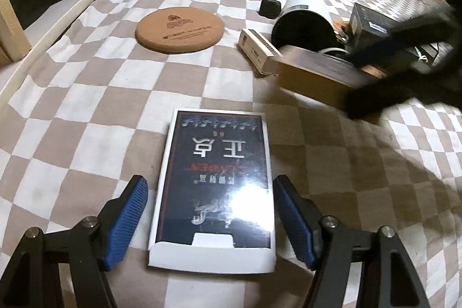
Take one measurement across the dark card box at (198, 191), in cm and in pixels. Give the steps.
Real size ≈ 5.9 cm
Opposite edges: (157, 189), (273, 195)
Apparent size = sqrt((273 - 157)^2 + (195 - 189)^2) = 116 px
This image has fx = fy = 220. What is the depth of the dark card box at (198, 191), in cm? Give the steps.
Distance from the camera = focal length * real size / apparent size = 220 * 5.9 / 116 = 11.2 cm
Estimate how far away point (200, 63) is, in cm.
18.6
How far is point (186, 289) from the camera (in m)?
0.083
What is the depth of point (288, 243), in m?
0.099
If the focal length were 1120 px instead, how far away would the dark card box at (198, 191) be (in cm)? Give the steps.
Distance from the camera = focal length * real size / apparent size = 1120 * 5.9 / 116 = 57.0 cm
